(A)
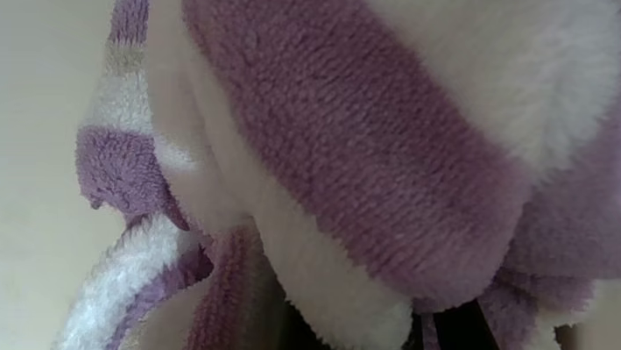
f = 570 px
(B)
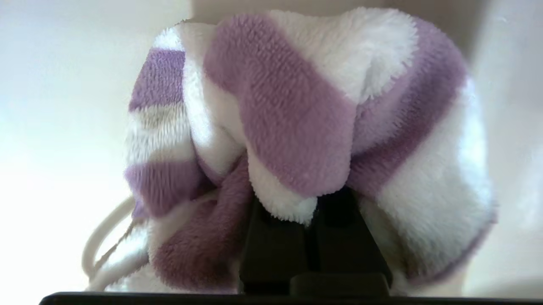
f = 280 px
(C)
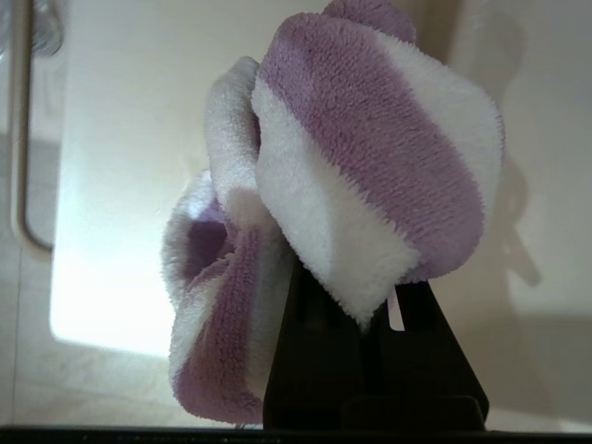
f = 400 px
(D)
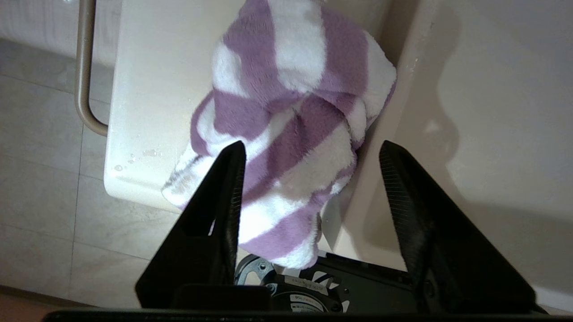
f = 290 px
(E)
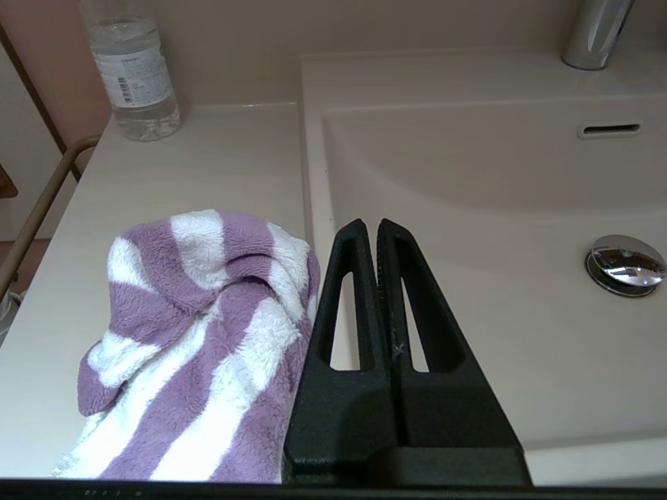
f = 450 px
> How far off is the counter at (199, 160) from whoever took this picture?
0.455 m
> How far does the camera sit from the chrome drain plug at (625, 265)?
0.406 m
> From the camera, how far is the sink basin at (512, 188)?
0.458 m
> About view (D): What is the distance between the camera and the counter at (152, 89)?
0.253 m
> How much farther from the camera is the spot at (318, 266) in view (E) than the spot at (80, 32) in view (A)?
0.097 m
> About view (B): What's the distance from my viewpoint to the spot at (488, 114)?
0.205 m
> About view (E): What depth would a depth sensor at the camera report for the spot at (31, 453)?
0.256 m
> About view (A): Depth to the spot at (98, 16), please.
0.177 m
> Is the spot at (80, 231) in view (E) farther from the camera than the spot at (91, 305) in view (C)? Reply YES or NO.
YES
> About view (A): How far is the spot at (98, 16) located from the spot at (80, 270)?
0.080 m
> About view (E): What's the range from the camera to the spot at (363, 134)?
0.431 m
